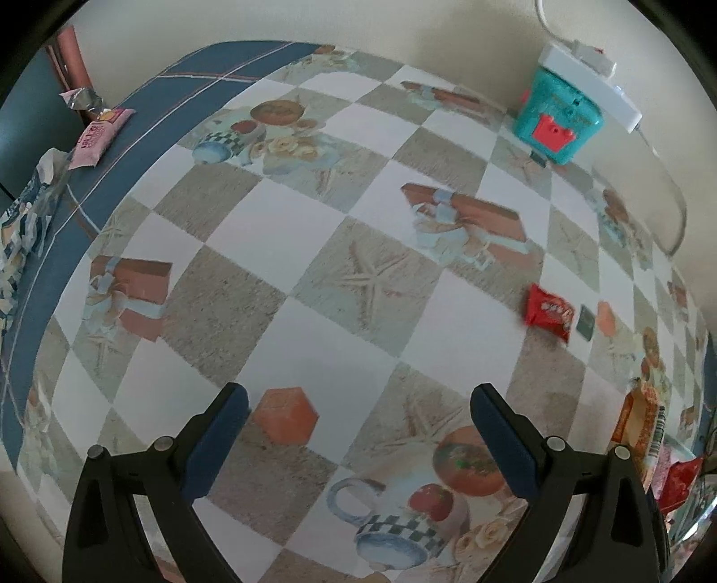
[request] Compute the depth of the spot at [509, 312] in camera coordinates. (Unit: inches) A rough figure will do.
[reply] 6 inches
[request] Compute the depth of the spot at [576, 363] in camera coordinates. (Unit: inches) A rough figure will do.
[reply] 6 inches
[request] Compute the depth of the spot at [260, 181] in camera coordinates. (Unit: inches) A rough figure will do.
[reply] 6 inches
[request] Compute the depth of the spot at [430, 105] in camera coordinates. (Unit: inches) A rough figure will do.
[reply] 8 inches
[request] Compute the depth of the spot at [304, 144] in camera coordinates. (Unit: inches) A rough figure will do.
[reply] 7 inches
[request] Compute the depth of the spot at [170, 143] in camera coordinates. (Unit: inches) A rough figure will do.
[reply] 7 inches
